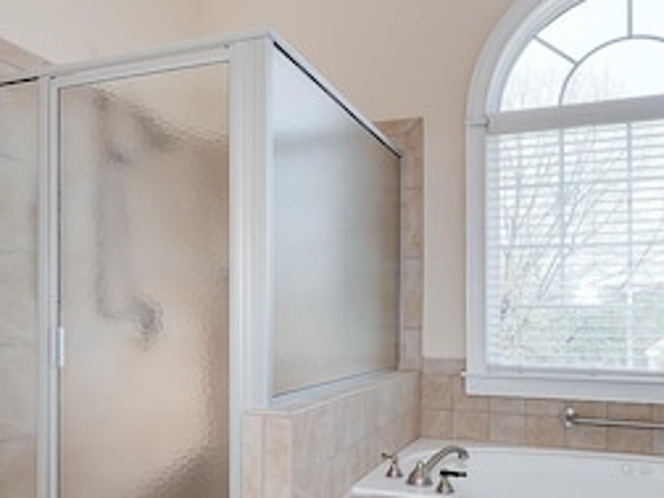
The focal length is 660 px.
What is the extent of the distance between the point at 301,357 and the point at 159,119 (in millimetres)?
843

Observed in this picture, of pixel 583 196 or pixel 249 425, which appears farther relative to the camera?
pixel 583 196

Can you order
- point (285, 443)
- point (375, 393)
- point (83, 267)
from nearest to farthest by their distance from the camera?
point (285, 443) → point (83, 267) → point (375, 393)

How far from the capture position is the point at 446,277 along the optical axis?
10.00 feet

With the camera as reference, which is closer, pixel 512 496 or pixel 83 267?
pixel 83 267

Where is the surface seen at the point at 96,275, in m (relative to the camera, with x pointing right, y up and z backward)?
(-0.74, -0.09, -2.02)

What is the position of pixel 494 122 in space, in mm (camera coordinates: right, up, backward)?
(707, 542, -3041)

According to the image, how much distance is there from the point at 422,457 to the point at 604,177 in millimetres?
1401

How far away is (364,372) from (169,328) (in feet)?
3.32

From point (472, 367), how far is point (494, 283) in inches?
15.3

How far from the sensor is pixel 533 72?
3.07 metres

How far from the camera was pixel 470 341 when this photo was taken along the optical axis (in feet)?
9.73

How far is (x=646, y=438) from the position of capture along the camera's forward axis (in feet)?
8.96

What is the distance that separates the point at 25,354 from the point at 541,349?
6.86ft

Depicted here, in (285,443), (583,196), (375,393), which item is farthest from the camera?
(583,196)

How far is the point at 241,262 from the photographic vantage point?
1815mm

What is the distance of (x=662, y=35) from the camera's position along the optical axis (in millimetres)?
2952

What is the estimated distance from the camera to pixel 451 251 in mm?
3053

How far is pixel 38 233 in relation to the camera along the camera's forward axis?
83.6 inches

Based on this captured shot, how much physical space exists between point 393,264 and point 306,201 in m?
1.01

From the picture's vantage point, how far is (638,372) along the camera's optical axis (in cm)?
277

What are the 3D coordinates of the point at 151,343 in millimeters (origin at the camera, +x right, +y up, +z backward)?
(-544, -291, -1927)

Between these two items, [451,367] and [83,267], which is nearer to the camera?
[83,267]
